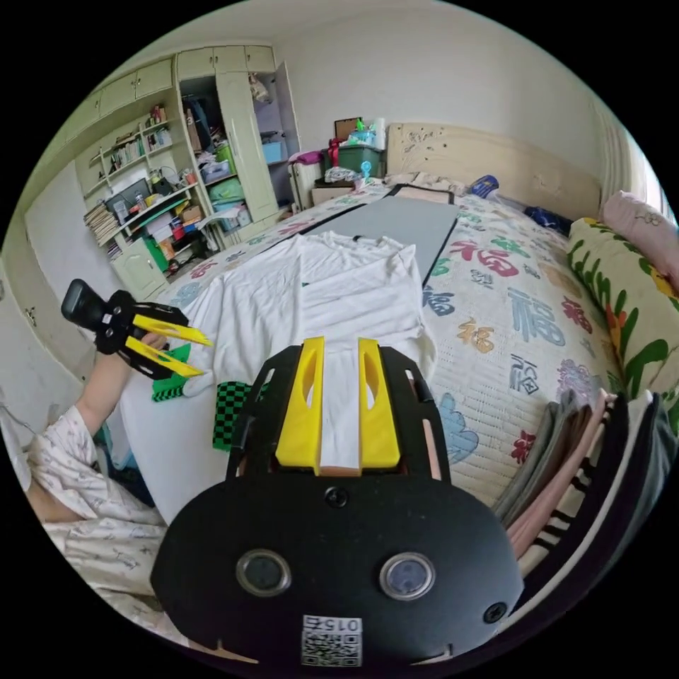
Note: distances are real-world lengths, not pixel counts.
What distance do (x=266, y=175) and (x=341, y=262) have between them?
3.187 m

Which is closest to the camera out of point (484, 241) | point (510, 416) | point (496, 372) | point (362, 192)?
point (510, 416)

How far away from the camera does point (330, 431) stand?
0.278 meters

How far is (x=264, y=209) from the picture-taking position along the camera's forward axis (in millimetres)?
2738

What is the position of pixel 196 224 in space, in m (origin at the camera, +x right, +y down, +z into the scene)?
(-1.962, -1.621, 2.043)

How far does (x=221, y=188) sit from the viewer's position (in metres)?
2.077

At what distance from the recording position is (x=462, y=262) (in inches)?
21.69

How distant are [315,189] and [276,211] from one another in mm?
1281

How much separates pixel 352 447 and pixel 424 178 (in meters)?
2.419

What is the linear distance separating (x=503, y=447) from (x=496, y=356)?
18.3 centimetres

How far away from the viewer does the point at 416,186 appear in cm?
147.5

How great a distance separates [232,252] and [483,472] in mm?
1229

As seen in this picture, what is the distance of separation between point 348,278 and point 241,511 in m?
0.529

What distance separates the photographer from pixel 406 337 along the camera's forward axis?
1.204ft

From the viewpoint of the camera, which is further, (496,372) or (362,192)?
(362,192)

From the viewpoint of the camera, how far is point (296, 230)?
0.953m

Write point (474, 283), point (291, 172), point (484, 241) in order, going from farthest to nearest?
point (291, 172) → point (484, 241) → point (474, 283)

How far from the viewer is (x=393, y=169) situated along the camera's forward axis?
183.6cm

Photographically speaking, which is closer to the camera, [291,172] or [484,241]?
[484,241]

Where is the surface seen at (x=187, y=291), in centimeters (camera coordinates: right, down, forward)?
(-65.8, -22.3, 70.2)

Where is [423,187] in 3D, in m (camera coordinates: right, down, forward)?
(0.807, -1.477, 1.453)

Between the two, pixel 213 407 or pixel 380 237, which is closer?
pixel 213 407

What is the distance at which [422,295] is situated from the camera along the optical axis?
0.467m
